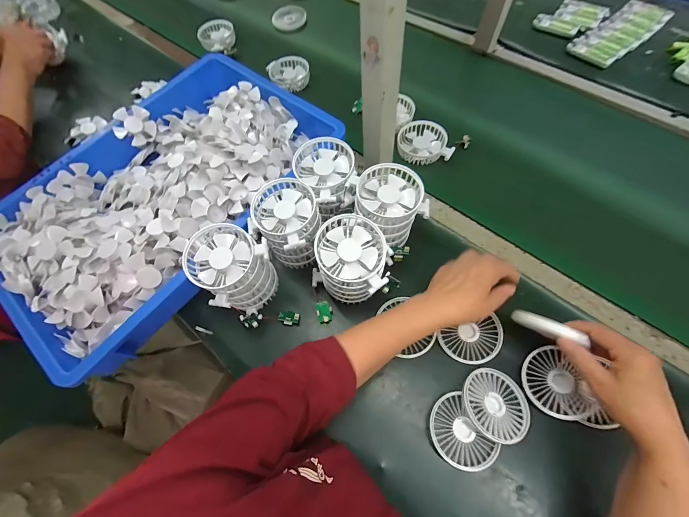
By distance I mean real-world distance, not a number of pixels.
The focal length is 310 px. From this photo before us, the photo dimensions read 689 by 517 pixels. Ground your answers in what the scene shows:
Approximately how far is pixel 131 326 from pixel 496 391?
0.504 metres

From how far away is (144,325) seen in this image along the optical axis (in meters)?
0.446

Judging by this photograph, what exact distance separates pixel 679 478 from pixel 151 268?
0.628m

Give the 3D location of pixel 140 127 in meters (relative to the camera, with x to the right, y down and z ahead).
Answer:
(-0.393, -0.251, 0.605)

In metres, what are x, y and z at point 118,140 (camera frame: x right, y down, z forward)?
(-0.432, -0.224, 0.597)

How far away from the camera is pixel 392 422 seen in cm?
42.3

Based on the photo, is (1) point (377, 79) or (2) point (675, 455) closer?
(2) point (675, 455)

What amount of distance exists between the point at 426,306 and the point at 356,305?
137 millimetres

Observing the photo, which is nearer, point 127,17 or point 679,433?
point 679,433

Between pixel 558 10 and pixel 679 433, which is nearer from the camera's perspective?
pixel 679 433

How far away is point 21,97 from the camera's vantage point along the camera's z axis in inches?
27.78

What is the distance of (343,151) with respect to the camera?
0.487 metres

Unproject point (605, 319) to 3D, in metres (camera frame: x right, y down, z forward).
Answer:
(0.375, 0.089, 0.460)

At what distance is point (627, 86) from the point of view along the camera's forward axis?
67.7 cm

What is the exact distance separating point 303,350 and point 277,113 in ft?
1.555

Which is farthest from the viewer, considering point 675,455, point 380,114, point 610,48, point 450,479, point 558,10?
point 558,10

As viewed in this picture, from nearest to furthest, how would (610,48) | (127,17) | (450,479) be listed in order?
(450,479) → (610,48) → (127,17)

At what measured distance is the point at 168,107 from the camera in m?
0.656

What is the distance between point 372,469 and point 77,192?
2.252ft

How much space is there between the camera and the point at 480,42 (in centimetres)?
73.3

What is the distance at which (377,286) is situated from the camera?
1.283ft

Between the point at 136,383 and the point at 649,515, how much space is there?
1028 millimetres

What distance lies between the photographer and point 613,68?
0.688 meters
